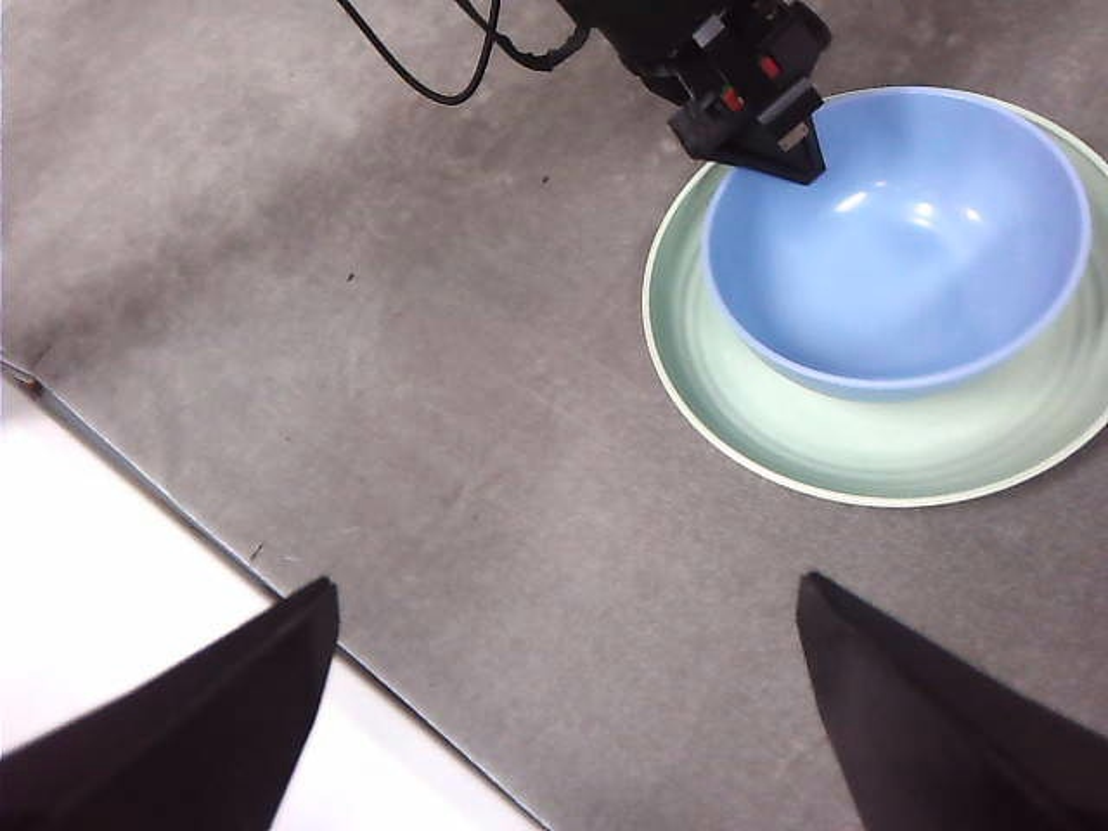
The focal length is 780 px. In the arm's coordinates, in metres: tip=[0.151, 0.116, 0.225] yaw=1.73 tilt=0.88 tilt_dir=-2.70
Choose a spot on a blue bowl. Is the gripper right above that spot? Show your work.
Blue bowl: at (890, 277)
Where the gripper would land: (734, 726)
Error right in the image ≈ 0.085 m
Error up in the image ≈ 0.185 m
Image right, in the arm's axes = (cos(yaw), sin(yaw)) = (cos(1.73), sin(1.73)) = (-0.159, 0.987)
Image up, in the arm's axes = (-sin(yaw), cos(yaw)) = (-0.987, -0.159)
Move = error right × image right + error up × image up = 0.085 × (-0.159, 0.987) + 0.185 × (-0.987, -0.159) = (-0.196, 0.054) m
Goal = tip + move = (0.151, 0.116) + (-0.196, 0.054) = (-0.045, 0.170) m
Distance to move = √((-0.196)² + 0.054²) = 0.203 m
Lined up (within 0.02 m)? 0.203 ≥ 0.02, so no
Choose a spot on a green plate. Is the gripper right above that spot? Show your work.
Green plate: at (975, 440)
Where the gripper would land: (734, 726)
Error right in the image ≈ 0.104 m
Error up in the image ≈ 0.104 m
Image right, in the arm's axes = (cos(yaw), sin(yaw)) = (cos(1.73), sin(1.73)) = (-0.159, 0.987)
Image up, in the arm's axes = (-sin(yaw), cos(yaw)) = (-0.987, -0.159)
Move = error right × image right + error up × image up = 0.104 × (-0.159, 0.987) + 0.104 × (-0.987, -0.159) = (-0.119, 0.086) m
Goal = tip + move = (0.151, 0.116) + (-0.119, 0.086) = (0.032, 0.202) m
Distance to move = √((-0.119)² + 0.086²) = 0.147 m
Lined up (within 0.02 m)? 0.147 ≥ 0.02, so no
